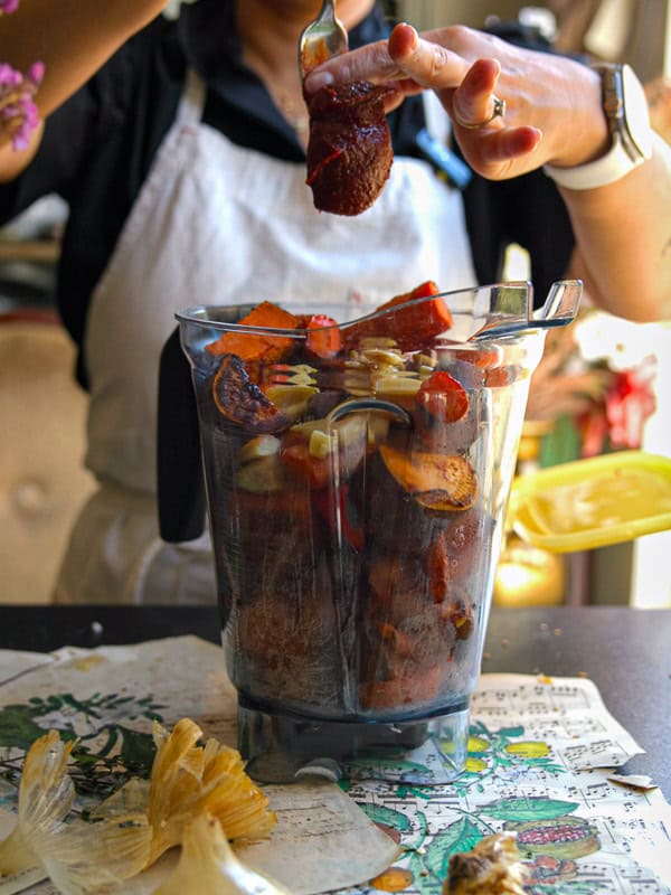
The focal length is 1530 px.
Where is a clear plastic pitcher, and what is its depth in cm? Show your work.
Position in the image: (362, 517)
Opposite edges: (329, 772), (396, 305)
Apparent size = √((396 − 329)² + (772 − 305)²) = 472 px
Actual size ≈ 22.4 cm
Depth = focal length × actual size / apparent size = 1530 × 22.4 / 472 = 72.6 cm
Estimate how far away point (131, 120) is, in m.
1.137
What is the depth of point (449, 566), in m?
0.720
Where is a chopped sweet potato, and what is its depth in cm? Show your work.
Position in the image: (406, 319)
Opposite edges: (346, 337), (449, 308)
Apparent size = √((449 − 346)² + (337 − 308)²) = 107 px
Actual size ≈ 5.2 cm
Depth = focal length × actual size / apparent size = 1530 × 5.2 / 107 = 74.4 cm
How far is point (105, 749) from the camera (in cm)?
76.8
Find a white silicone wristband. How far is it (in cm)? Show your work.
Position in the image: (596, 169)
Opposite edges: (554, 180), (642, 157)
Apparent size = √((642 − 554)² + (180 − 157)²) = 91 px
Actual size ≈ 5.5 cm
Depth = focal length × actual size / apparent size = 1530 × 5.5 / 91 = 92.5 cm
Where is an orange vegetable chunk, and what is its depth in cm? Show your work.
Position in the image: (258, 340)
Opposite edges: (210, 354), (298, 320)
Apparent size = √((298 − 210)² + (354 − 320)²) = 94 px
Actual size ≈ 4.5 cm
Depth = focal length × actual size / apparent size = 1530 × 4.5 / 94 = 73.2 cm
